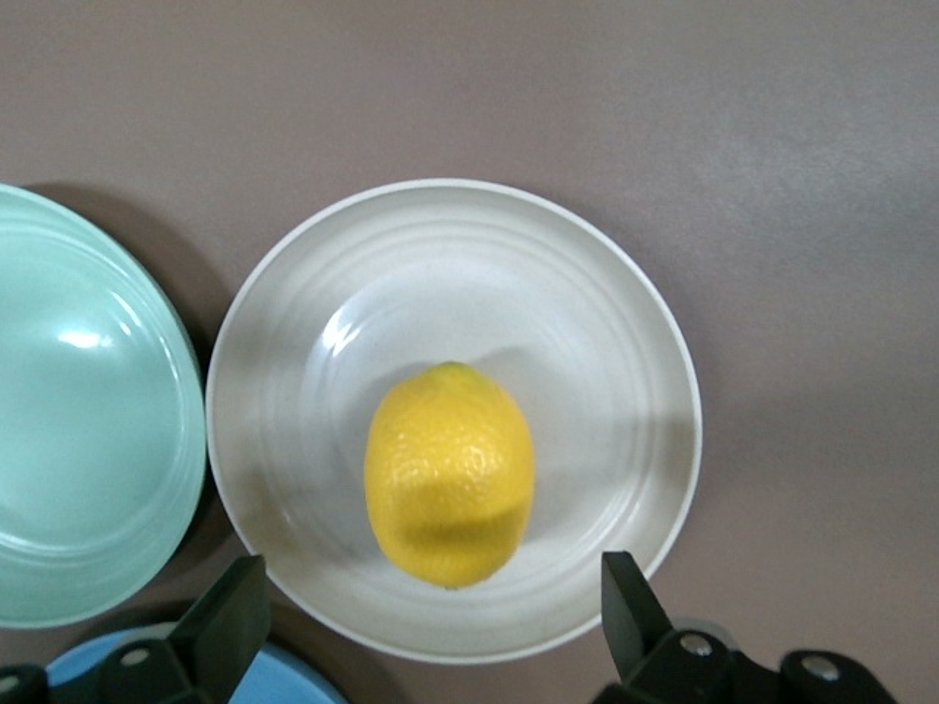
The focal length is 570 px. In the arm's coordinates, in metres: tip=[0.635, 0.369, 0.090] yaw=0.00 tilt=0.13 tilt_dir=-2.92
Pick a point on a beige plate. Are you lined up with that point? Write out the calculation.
Beige plate: pixel (442, 206)
Spot straight below the gripper: (448, 525)
Gap right in the image ~ -0.008 m
Gap up in the image ~ 0.107 m
Image right, in the arm's axes = (cos(yaw), sin(yaw)) = (cos(0.00), sin(0.00)) = (1.000, 0.000)
Image up, in the arm's axes = (-sin(yaw), cos(yaw)) = (0.000, 1.000)
Move = gap right * image right + gap up * image up = -0.008 * (1.000, 0.000) + 0.107 * (0.000, 1.000) = (-0.008, 0.107) m
New position = tip + move = (0.635, 0.369) + (-0.008, 0.107) = (0.627, 0.476) m
Length of the move = sqrt((-0.008)**2 + 0.107**2) = 0.107 m
Lined up (within 0.02 m)? 0.107 >= 0.02, so no
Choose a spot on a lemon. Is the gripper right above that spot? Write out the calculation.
Lemon: pixel (451, 473)
Spot straight below the gripper: (448, 525)
Gap right in the image ~ 0.001 m
Gap up in the image ~ 0.018 m
Image right, in the arm's axes = (cos(yaw), sin(yaw)) = (cos(0.00), sin(0.00)) = (1.000, 0.000)
Image up, in the arm's axes = (-sin(yaw), cos(yaw)) = (0.000, 1.000)
Move = gap right * image right + gap up * image up = 0.001 * (1.000, 0.000) + 0.018 * (0.000, 1.000) = (0.001, 0.018) m
New position = tip + move = (0.635, 0.369) + (0.001, 0.018) = (0.636, 0.387) m
Length of the move = sqrt(0.001**2 + 0.018**2) = 0.018 m
Lined up (within 0.02 m)? 0.018 < 0.02, so yes
